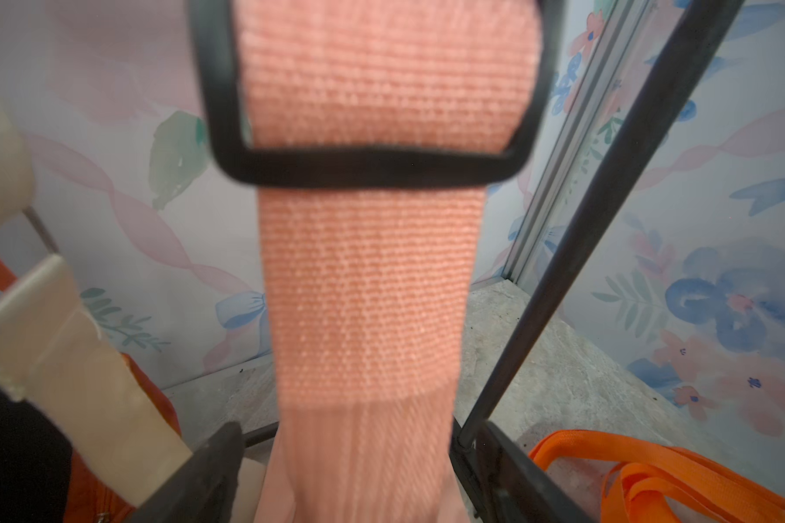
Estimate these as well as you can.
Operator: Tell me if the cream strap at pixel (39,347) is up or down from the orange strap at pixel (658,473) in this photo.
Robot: up
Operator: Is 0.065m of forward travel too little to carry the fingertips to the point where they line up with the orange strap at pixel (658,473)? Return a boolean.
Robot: true
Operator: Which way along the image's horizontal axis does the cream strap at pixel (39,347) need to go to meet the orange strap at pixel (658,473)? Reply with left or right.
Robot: right
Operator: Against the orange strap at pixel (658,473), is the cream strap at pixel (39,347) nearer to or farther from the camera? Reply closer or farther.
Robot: closer
